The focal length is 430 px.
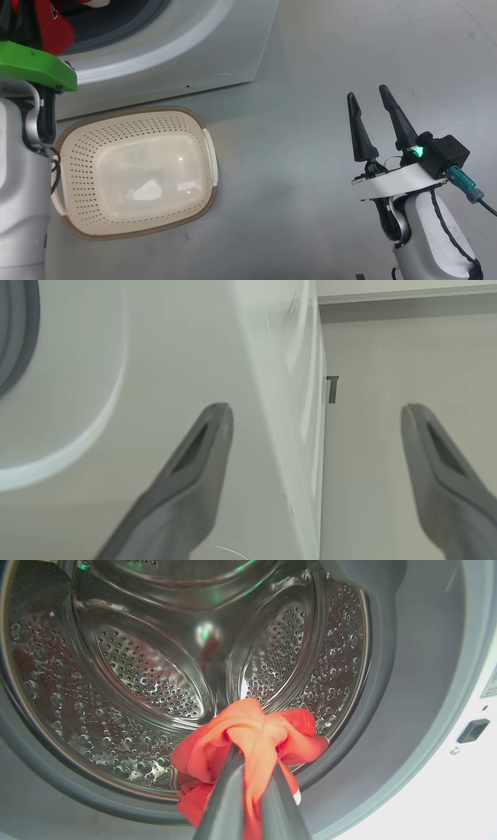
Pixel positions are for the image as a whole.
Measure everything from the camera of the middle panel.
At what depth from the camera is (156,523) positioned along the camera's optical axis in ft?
0.248

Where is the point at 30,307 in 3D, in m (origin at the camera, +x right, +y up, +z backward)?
(-0.139, 0.073, -0.286)

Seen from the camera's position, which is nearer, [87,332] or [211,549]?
[87,332]

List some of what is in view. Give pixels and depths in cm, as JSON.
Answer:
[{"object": "white washing machine", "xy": [178, 326], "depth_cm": 25.9}]

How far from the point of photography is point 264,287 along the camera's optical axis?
29.8 cm

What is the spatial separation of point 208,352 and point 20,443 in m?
0.208

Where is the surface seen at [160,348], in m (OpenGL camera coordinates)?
(-0.054, 0.044, -0.273)

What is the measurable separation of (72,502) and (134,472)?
79 millimetres

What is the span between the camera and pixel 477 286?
2.594 ft

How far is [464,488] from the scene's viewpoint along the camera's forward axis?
3.02 inches

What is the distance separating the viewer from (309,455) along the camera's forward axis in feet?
1.561

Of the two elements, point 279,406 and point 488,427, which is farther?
point 488,427

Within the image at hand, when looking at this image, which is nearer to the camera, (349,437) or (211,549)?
(211,549)

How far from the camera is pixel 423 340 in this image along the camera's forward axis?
0.807 metres

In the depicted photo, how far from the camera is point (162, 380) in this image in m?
0.289

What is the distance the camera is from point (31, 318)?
0.293 metres

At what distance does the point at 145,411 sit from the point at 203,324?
8.7cm

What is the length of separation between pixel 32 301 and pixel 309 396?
0.301 meters
